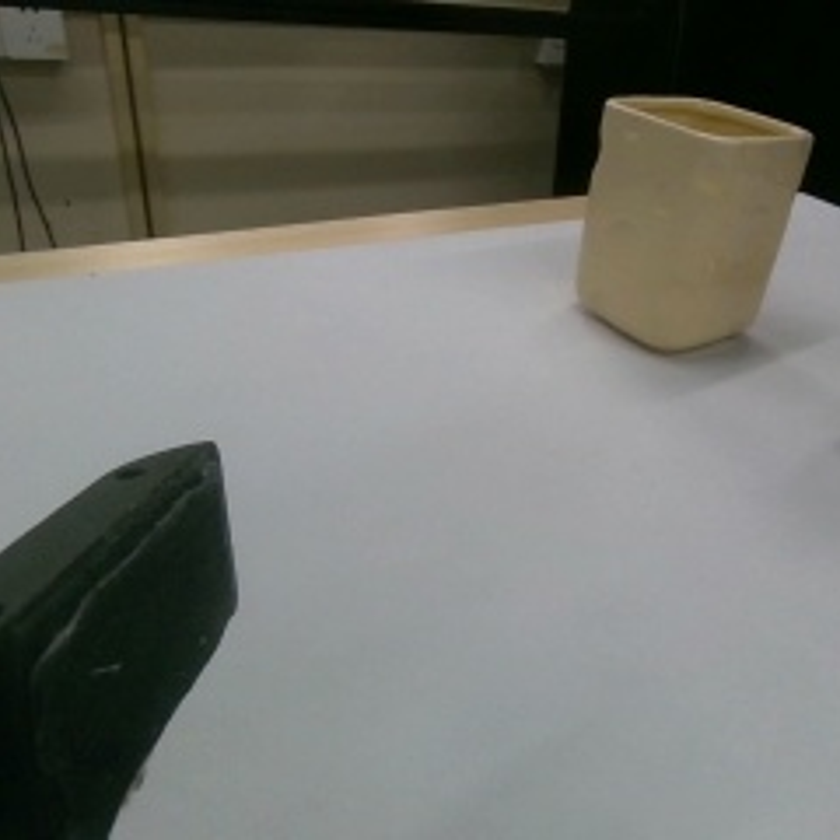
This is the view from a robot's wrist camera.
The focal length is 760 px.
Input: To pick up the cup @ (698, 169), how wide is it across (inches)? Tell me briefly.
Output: Roughly 3.7 in.
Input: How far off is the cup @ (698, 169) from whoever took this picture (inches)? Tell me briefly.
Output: Looks like 13.1 in.
